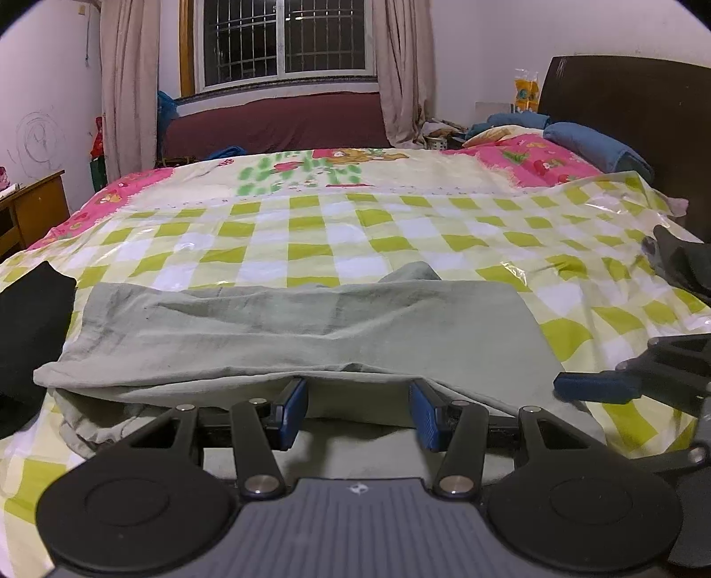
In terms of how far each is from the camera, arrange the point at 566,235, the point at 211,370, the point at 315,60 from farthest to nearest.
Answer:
1. the point at 315,60
2. the point at 566,235
3. the point at 211,370

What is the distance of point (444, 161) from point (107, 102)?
2.328m

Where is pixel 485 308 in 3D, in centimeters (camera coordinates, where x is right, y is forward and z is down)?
(9.9, 24.4, 0.1)

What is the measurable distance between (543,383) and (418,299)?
0.112 m

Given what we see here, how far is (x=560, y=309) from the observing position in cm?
30.9

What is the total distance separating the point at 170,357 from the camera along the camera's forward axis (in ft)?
0.645

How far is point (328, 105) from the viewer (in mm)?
1914

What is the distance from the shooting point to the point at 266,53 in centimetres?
189.7

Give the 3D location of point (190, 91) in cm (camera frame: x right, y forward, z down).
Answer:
(-125.0, 186.1, -161.7)

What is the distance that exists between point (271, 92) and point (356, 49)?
0.732 m

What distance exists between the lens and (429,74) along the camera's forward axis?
6.144ft

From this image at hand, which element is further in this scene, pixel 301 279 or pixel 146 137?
pixel 146 137

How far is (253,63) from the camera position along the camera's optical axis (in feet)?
6.349

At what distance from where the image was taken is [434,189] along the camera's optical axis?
2.347ft

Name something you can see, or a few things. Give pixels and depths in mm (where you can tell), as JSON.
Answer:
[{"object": "pink cartoon-print sheet", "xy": [547, 165], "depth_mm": 779}, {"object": "black garment", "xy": [31, 320]}, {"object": "bed", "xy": [285, 187], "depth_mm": 699}, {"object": "glossy green-and-white checked plastic cover", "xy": [338, 231], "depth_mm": 479}]

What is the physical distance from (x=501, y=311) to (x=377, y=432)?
0.141 metres

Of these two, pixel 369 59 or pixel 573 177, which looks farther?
pixel 369 59

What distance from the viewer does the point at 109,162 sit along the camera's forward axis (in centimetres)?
171.0
